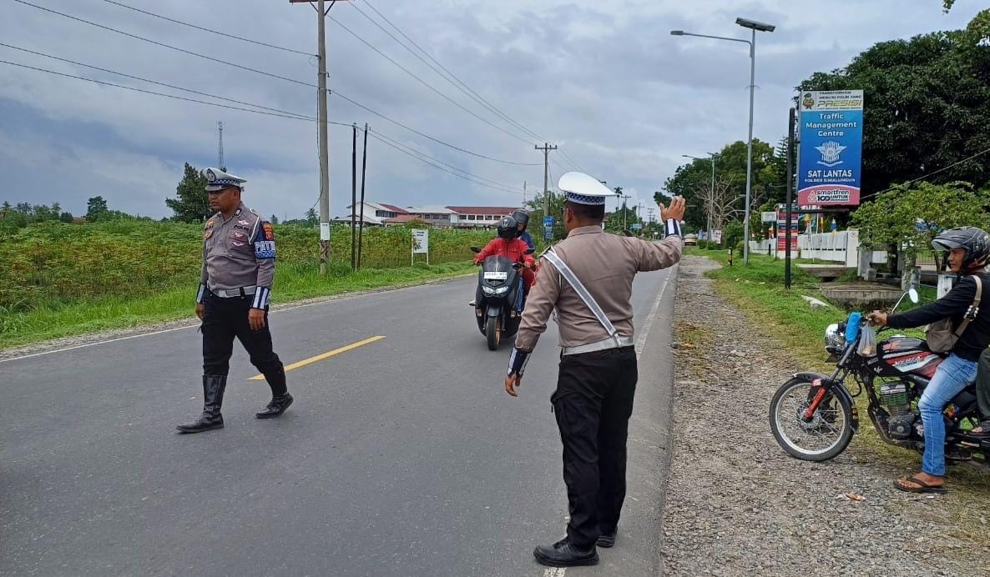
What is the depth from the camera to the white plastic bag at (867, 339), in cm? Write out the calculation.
Opposite edges: (868, 322), (865, 357)
Actual span across the view ≈ 23.6 cm
Span in the image = √((868 - 865)² + (357 - 322)²) = 35 px
Focal length ≈ 710 px
Distance from the camera = focal length · actual span / span in the image = 710 · 23.6 / 35 = 478.7 cm
